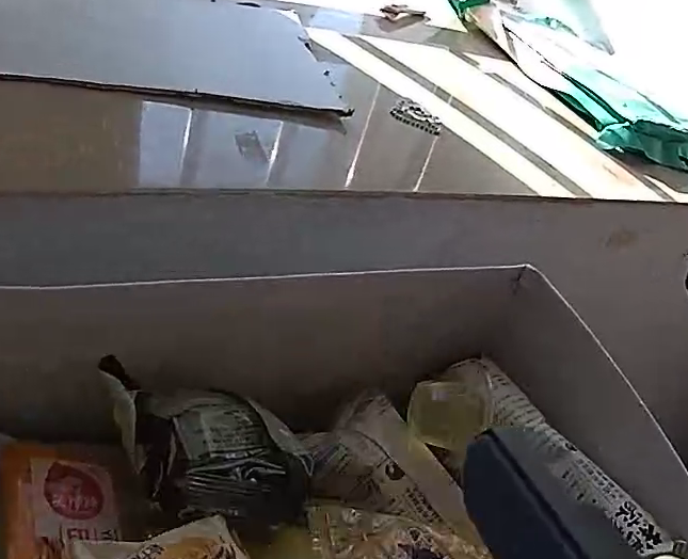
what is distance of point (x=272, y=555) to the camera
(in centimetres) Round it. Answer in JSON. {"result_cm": 25}
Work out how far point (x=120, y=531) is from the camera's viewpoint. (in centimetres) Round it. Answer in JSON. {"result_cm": 24}
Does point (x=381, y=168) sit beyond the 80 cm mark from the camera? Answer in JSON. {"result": false}
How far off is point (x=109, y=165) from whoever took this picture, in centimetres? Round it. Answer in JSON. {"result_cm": 31}
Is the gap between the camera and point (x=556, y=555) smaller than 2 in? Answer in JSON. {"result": false}
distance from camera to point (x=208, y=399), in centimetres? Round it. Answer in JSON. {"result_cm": 26}
